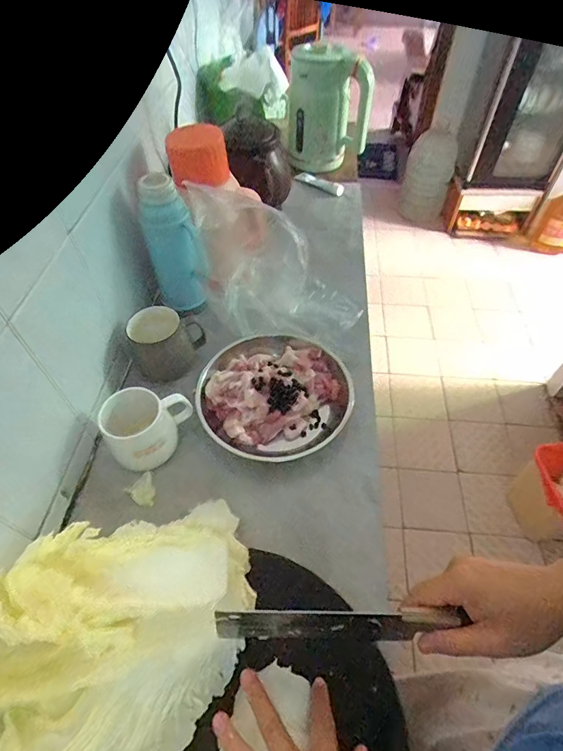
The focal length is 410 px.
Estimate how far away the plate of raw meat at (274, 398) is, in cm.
60.9
